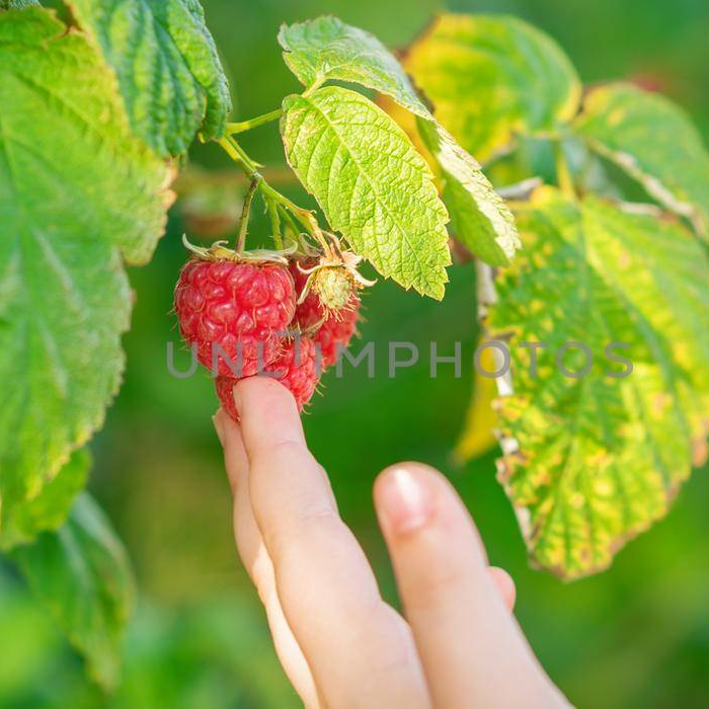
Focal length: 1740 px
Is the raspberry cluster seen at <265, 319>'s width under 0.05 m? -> yes
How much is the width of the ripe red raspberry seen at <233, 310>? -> 2.0 cm wide.
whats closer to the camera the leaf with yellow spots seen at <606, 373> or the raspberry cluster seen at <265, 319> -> The raspberry cluster is nearer the lens.
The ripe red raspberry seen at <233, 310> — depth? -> Maybe 26.3 cm.
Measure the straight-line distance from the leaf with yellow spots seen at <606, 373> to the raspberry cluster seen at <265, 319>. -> My estimate is 7.5 cm.
